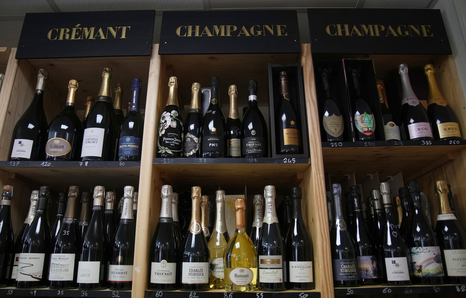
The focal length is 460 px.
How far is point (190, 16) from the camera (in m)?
1.71
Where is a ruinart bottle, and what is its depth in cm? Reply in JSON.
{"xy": [240, 255], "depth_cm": 152.3}
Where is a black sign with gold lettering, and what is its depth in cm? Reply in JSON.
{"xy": [377, 30], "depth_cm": 168.3}
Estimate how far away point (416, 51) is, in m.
1.65
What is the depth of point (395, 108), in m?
1.84
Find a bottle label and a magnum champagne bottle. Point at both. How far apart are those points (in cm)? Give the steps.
Bottle label: at (426, 261), depth ≈ 147.5 cm
Magnum champagne bottle: at (100, 124), depth ≈ 171.4 cm
Offset in the image plane ≈ 119.1 cm
Depth offset = 171.4 − 147.5 = 23.9 cm
Straight-line distance = √(offset in the image plane² + depth offset²) = √(119.1² + 23.9²) = 121.5 cm
